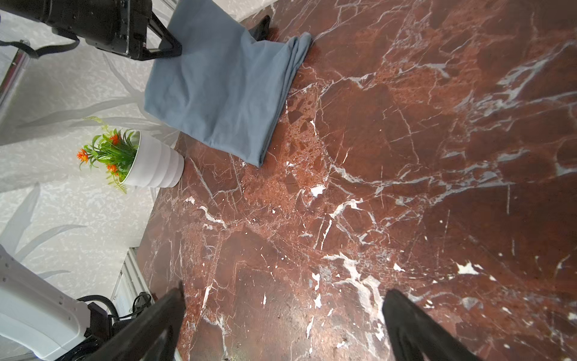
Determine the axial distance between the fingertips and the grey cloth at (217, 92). Something like 13.2 in.
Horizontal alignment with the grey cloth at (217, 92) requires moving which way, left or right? The answer is left.
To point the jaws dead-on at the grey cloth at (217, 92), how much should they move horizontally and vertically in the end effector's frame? Move the gripper 4.4 in to the left and 2.3 in up.
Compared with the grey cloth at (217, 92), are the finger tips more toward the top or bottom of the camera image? The finger tips are nearer the bottom of the camera image than the grey cloth at (217, 92).
